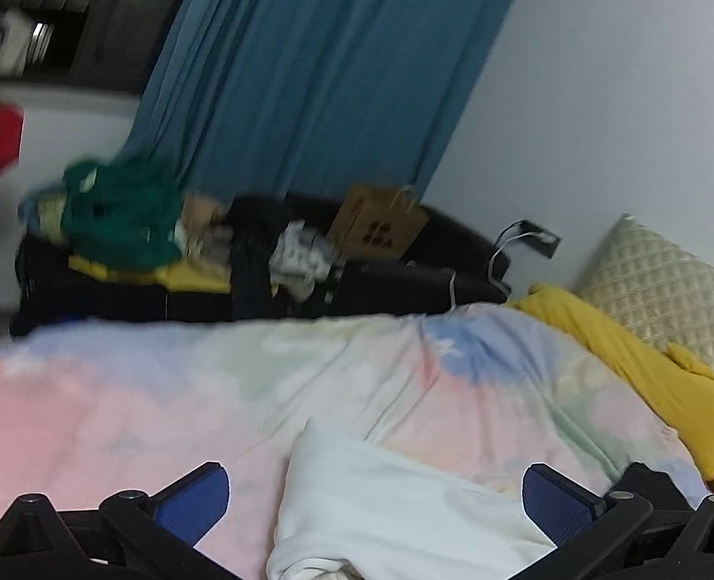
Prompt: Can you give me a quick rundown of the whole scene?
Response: It's a bedroom seen over a bed with a pastel multicolored cover, and a white cloth lies on it in front of the gripper. Behind the bed there's a pile of clothes and a brown bag near a blue curtain. A yellow cloth and a patterned cushion are off to the right.

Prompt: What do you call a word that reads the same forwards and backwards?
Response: A palindrome

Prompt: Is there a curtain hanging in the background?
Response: Yes, a blue one.

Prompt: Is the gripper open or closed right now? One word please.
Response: Open

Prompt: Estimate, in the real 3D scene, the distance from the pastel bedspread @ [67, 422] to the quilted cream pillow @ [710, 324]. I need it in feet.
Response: About 5.1 ft

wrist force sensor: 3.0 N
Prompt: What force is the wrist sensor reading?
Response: The wrist force sensor reads 3.0 N.

